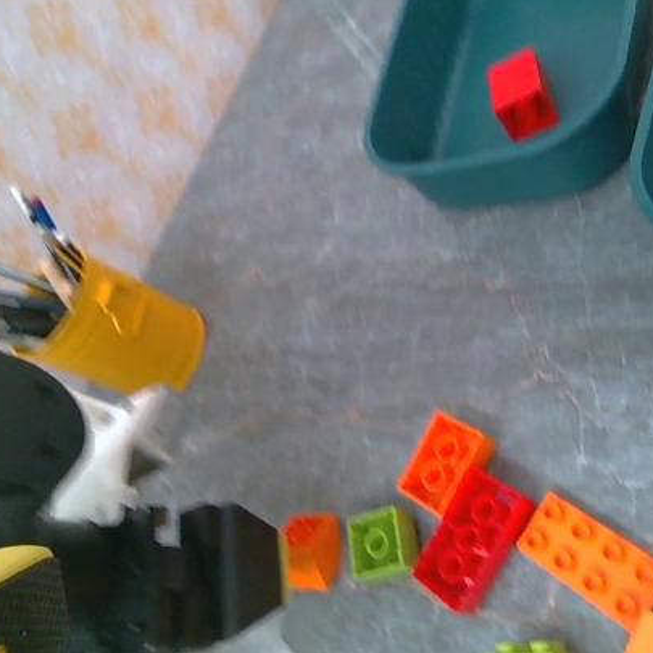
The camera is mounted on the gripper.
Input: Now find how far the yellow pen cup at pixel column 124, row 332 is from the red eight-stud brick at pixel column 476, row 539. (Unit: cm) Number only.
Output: 29.8
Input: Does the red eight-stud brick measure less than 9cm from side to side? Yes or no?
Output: Yes
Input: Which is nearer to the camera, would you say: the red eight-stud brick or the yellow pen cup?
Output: red eight-stud brick
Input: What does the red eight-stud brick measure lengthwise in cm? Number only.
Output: 6.4
